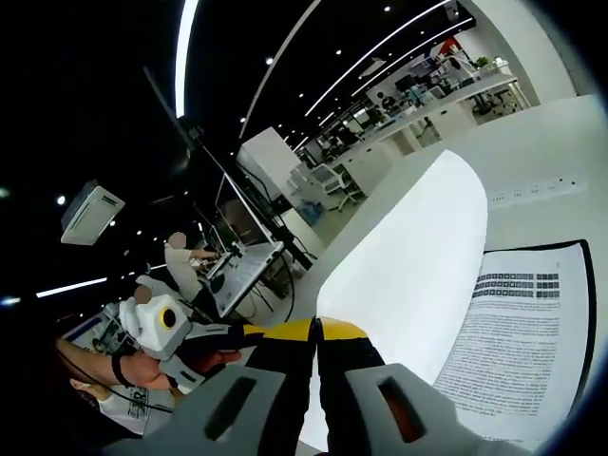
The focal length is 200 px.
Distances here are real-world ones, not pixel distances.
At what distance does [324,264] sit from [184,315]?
434 mm

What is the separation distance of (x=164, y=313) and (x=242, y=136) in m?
4.85

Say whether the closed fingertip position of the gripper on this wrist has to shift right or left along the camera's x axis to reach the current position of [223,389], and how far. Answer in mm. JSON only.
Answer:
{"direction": "left", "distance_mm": 31}

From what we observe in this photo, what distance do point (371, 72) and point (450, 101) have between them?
4235mm

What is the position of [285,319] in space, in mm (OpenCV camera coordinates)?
(-67, 222, 473)

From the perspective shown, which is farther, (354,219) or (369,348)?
(354,219)

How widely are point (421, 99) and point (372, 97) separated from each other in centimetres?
138.2

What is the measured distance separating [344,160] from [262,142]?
2430mm

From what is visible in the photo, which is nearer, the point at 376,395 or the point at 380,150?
the point at 376,395

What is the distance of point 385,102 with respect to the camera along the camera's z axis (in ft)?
14.23

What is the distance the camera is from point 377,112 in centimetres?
443.9

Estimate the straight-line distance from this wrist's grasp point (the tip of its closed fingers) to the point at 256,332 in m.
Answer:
0.15

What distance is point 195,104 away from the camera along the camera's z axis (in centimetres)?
233.3

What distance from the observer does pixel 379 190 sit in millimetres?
780

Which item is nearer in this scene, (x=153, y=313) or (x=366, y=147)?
(x=153, y=313)

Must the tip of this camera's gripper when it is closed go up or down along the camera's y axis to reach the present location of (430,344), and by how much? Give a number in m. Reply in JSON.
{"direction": "down", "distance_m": 0.062}

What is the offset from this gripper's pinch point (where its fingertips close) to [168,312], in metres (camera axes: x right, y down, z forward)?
(-0.169, 0.030, 0.049)

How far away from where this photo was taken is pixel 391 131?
2.13m

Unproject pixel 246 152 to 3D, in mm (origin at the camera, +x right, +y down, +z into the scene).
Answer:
(-1498, -1828, 4164)

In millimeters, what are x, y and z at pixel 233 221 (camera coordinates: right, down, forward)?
(-294, -39, 708)

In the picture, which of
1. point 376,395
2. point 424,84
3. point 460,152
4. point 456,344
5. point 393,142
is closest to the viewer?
point 376,395

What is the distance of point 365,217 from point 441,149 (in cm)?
45.7

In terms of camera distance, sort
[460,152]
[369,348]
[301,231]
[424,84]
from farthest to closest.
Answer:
1. [424,84]
2. [301,231]
3. [460,152]
4. [369,348]

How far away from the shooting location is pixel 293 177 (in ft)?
13.09

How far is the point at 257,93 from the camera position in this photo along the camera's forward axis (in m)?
2.81

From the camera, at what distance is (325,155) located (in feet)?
16.18

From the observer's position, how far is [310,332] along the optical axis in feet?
0.30
